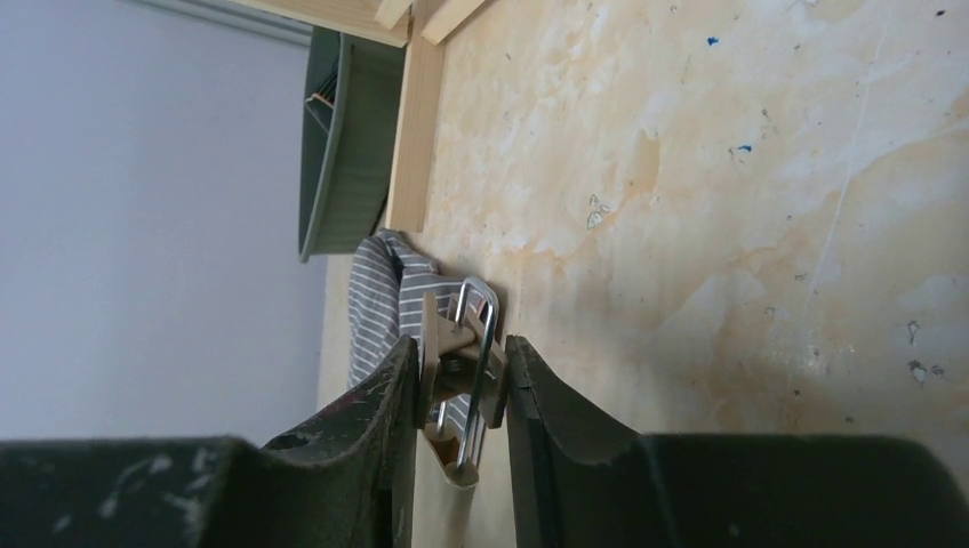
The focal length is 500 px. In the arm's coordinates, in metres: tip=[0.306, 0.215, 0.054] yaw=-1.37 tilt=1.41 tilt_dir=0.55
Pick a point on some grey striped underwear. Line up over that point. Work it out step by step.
Grey striped underwear: pixel (378, 291)
Spot straight below the gripper: (591, 355)
Gap right in the picture ~ -0.183 m
Gap up in the picture ~ 0.067 m
Picture right, in the arm's axes = (cos(yaw), sin(yaw)) = (cos(-1.37), sin(-1.37)) = (0.199, -0.980)
Picture up, in the arm's axes = (-sin(yaw), cos(yaw)) = (0.980, 0.199)
Move = gap right * picture right + gap up * picture up = -0.183 * (0.199, -0.980) + 0.067 * (0.980, 0.199) = (0.029, 0.193) m
Target = tip + move = (0.306, 0.215) + (0.029, 0.193) = (0.335, 0.408) m
Length of the move = sqrt(0.029**2 + 0.193**2) = 0.195 m
Already lined up (within 0.02 m)? 0.195 >= 0.02, so no
